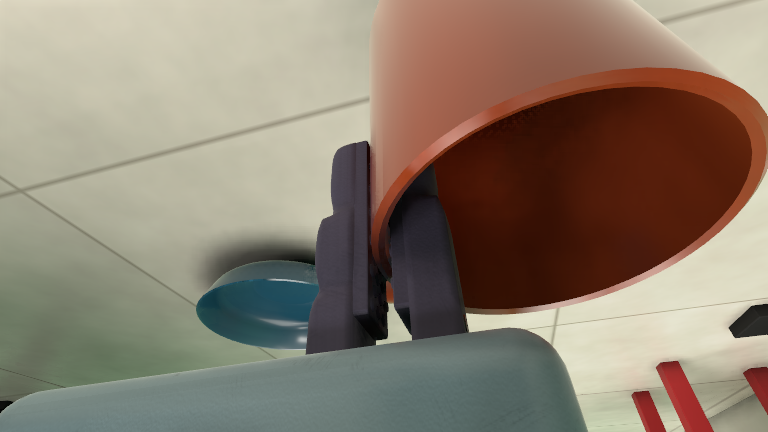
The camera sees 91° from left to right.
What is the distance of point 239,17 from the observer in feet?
0.778

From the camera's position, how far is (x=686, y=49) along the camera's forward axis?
0.062m

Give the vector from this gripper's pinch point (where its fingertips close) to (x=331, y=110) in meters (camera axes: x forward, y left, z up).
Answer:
(0.175, 0.042, 0.062)

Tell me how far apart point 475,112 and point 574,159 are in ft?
0.284

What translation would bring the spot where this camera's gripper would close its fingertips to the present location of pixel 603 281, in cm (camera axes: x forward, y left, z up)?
(-0.9, -6.1, -3.7)

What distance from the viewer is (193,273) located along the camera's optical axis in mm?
470

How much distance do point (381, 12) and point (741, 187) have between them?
0.101m

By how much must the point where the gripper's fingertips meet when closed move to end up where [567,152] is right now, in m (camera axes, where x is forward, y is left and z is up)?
(0.016, -0.062, 0.003)

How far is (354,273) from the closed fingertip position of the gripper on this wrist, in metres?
0.046

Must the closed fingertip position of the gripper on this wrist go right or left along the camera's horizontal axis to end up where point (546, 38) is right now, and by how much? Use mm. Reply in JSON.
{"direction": "right", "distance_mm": 25}

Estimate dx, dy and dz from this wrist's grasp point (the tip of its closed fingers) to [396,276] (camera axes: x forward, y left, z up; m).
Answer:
(-0.036, -0.001, -0.032)

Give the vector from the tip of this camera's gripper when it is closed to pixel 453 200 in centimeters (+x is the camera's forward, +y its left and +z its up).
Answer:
(2.1, -2.4, -1.3)

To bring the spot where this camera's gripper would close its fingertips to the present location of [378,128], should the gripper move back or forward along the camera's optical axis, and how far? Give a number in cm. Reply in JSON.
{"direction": "back", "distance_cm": 2.9}

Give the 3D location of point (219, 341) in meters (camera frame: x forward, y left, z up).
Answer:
(0.642, 0.277, -0.211)

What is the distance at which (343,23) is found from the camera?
242 millimetres

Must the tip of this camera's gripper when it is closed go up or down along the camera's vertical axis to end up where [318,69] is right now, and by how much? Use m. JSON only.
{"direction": "up", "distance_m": 0.083}

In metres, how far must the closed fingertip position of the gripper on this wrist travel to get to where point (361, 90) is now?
0.179

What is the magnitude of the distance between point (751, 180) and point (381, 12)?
0.101m

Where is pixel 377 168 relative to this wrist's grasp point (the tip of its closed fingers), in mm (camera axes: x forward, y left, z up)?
(-35, 3, -9)

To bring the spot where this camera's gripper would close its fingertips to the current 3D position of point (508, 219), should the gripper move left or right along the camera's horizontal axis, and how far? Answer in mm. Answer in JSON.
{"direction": "right", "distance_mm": 42}
